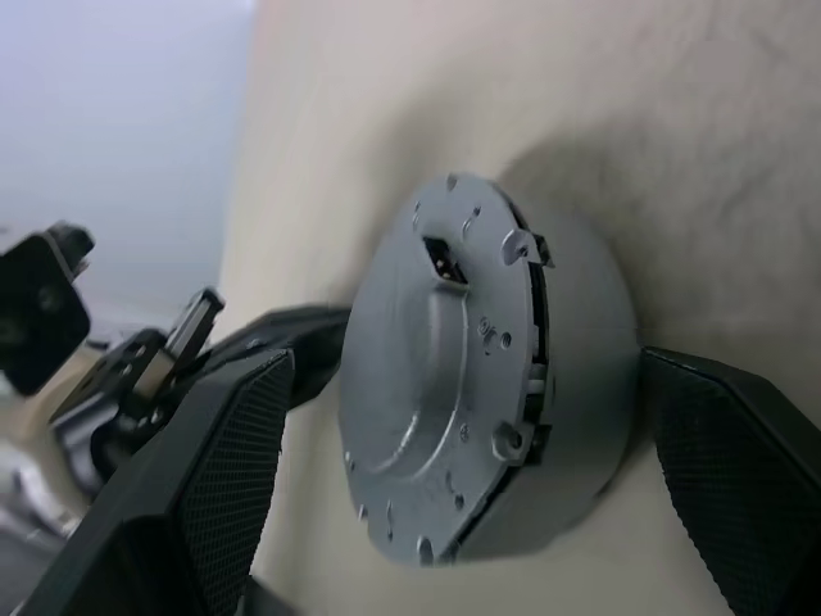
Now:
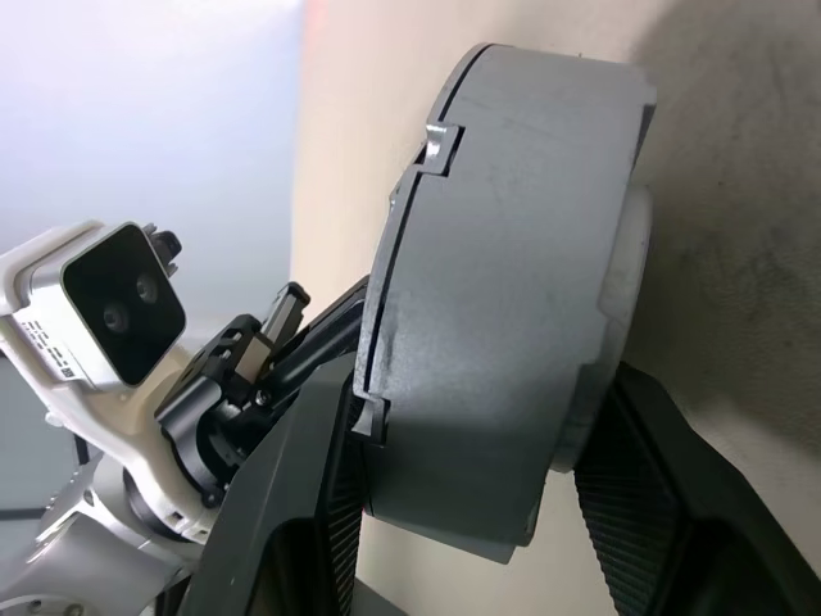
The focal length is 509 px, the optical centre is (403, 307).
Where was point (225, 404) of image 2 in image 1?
[121, 419]
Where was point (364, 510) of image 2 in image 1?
on the gripper
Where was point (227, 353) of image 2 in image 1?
[129, 368]
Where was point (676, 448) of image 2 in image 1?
on the gripper
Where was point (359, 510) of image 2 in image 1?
on the gripper
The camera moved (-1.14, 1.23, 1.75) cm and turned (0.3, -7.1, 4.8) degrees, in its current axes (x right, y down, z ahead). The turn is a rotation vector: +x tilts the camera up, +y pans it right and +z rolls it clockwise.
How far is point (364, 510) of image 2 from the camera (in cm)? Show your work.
In image 1: it moves with the camera, so can't triangulate
Depth ~ 8.3 cm
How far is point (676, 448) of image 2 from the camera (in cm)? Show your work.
In image 1: it moves with the camera, so can't triangulate
Depth ~ 6.4 cm
